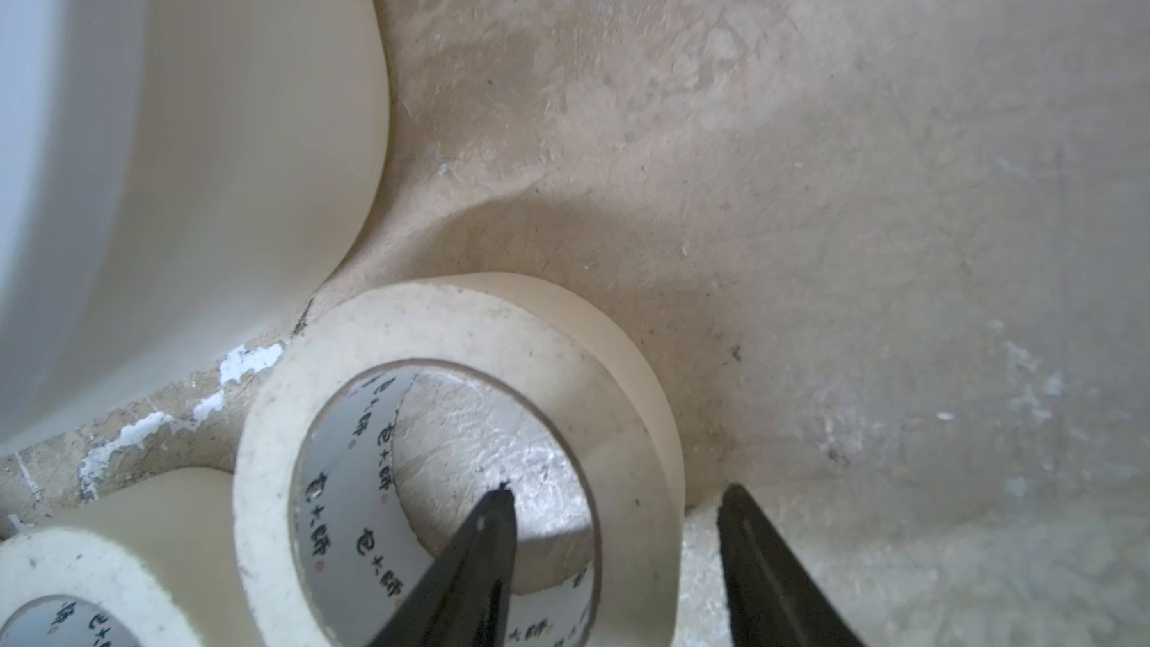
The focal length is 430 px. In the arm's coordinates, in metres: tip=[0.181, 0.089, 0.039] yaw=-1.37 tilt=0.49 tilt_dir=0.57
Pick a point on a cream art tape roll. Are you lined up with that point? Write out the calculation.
Cream art tape roll: pixel (335, 560)
Spot straight below the gripper: (613, 514)
Offset right in the picture ≈ -0.080 m
Offset up in the picture ≈ -0.024 m
Picture right, in the arm's axes = (cos(yaw), sin(yaw)) = (cos(-1.37), sin(-1.37)) = (0.199, -0.980)
Picture up, in the arm's axes = (-sin(yaw), cos(yaw)) = (0.980, 0.199)
Move = offset right × picture right + offset up × picture up = -0.080 × (0.199, -0.980) + (-0.024) × (0.980, 0.199) = (-0.039, 0.074) m
Target = tip + move = (0.181, 0.089) + (-0.039, 0.074) = (0.142, 0.163) m
Length of the move = √((-0.039)² + 0.074²) = 0.084 m
Lined up (within 0.02 m)? 0.084 ≥ 0.02, so no
